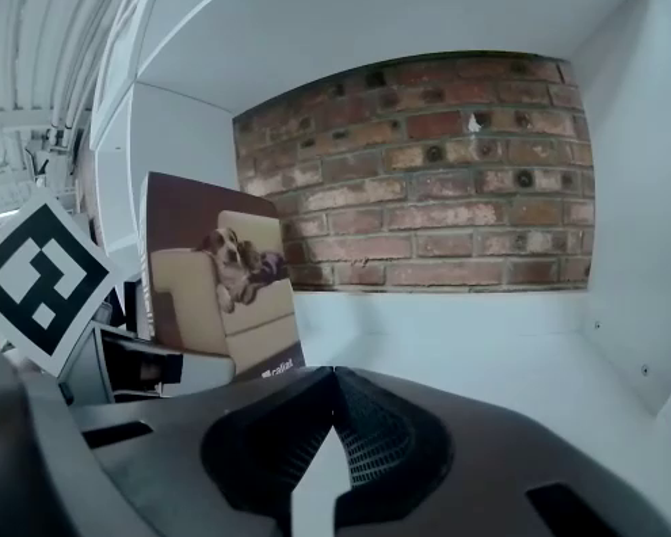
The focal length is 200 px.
Compute the norm of the vector from the spot at pixel [452, 402] to the red brick wall at [441, 172]. About 15.5 in.
What is the Euclidean distance between the spot at pixel [392, 87] and the spot at pixel [480, 194]? It's about 10.6 in.
What's the camera depth reading for the red brick wall at [441, 172]? I'd say 13.5 in.
What depth would a depth sensor at the camera report for the spot at pixel [301, 445]? Depth: 3.0 in.
Distance, the spot at pixel [511, 304] to the spot at pixel [321, 204]? Estimated: 16.7 in.
